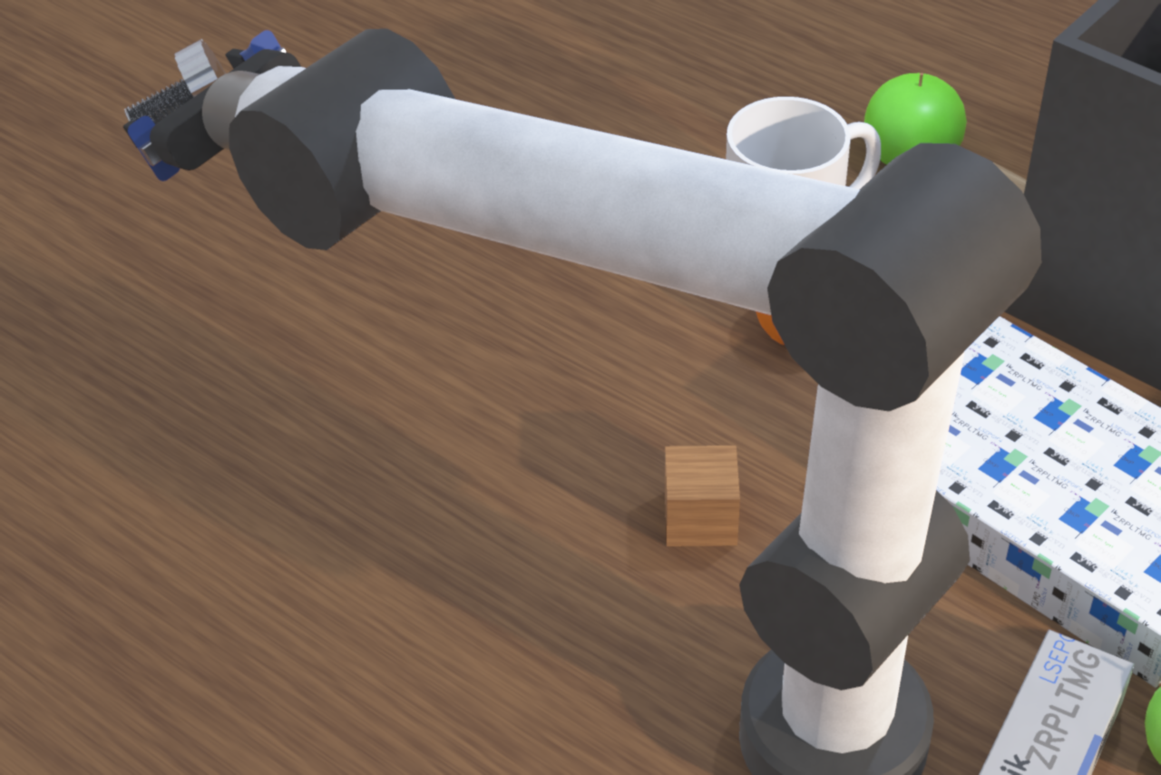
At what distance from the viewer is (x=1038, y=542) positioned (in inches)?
41.81

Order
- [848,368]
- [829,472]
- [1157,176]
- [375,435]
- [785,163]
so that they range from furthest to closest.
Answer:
[785,163]
[375,435]
[1157,176]
[829,472]
[848,368]

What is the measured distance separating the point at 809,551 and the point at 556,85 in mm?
656

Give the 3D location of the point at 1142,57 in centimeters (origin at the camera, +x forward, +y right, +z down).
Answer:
(121.0, 36.4, -21.4)

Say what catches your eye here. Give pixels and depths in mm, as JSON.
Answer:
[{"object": "cube", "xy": [701, 495], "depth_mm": 1094}]

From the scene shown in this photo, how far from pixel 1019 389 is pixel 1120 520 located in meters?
0.113

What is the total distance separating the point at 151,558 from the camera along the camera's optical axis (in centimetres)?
112.6

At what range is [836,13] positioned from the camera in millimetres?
1502

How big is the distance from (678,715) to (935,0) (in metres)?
0.723

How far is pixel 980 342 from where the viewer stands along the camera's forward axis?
3.854ft

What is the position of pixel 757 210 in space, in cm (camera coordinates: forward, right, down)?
(77.7, 7.4, -7.3)

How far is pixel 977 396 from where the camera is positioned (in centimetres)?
114.3

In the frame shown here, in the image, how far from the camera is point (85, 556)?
1.128 m

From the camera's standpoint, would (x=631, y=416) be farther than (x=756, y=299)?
Yes

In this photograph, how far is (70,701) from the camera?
105.5 cm

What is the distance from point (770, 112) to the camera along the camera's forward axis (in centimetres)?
126.8

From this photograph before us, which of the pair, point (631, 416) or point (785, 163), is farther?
point (785, 163)

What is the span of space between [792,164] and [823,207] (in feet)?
1.778
